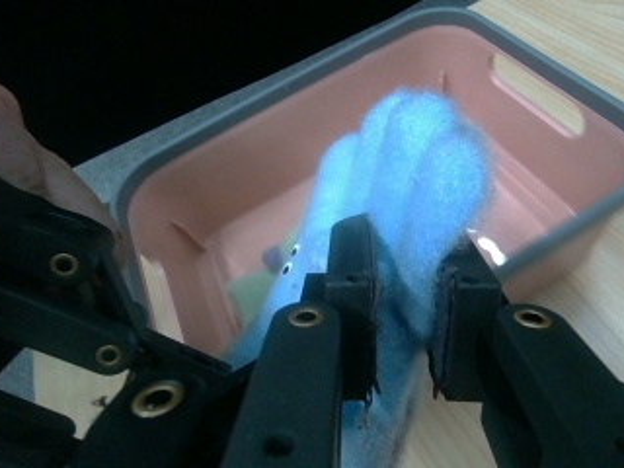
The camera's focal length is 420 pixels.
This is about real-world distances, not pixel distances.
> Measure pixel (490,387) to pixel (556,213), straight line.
roughly 24.0 cm
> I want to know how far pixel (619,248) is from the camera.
It's 24.3 cm away.
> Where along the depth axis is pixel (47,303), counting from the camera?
It's roughly 9.3 cm from the lens.
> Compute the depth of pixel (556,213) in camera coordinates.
26.6 cm or so.
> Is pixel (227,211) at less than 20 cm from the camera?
no
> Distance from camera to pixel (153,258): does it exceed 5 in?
yes
